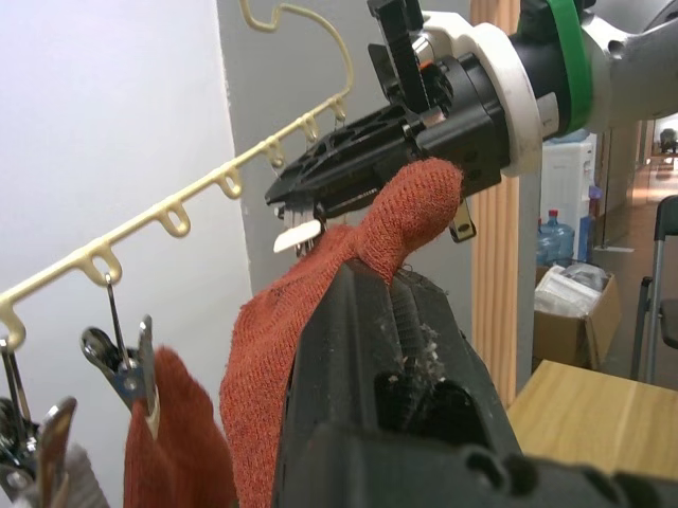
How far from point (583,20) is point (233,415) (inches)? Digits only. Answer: 7.1
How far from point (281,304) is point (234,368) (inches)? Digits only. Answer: 0.8
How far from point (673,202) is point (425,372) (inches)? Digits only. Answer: 43.6
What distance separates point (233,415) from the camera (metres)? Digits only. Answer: 0.092
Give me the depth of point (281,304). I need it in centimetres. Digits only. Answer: 10.9
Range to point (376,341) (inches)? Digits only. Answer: 2.6
